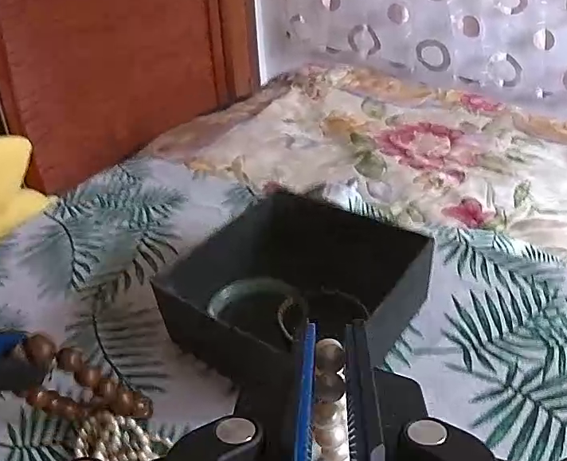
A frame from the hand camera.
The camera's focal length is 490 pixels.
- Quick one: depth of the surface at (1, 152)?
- 64.2cm
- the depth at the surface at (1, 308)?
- 36.1cm
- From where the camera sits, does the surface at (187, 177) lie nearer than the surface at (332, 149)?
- yes
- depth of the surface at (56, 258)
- 41.3cm
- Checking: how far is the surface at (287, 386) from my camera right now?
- 9.3cm
